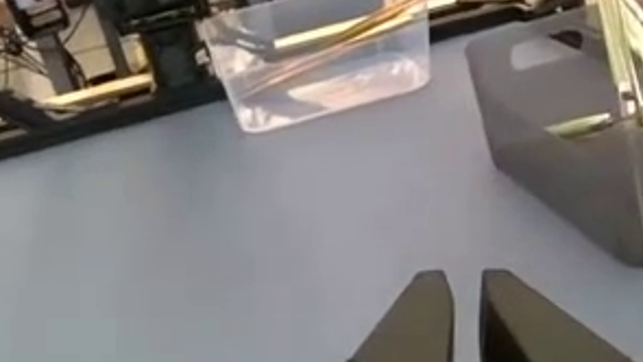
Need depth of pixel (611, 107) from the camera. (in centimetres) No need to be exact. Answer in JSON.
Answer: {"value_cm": 49}
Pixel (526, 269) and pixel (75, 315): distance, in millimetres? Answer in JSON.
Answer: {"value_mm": 264}
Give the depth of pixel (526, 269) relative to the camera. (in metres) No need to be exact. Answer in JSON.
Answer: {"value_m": 0.37}
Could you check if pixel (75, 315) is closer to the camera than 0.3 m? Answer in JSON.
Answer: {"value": false}
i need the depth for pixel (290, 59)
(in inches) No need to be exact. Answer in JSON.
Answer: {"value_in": 23}
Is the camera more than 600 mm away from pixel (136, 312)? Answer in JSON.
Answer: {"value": false}
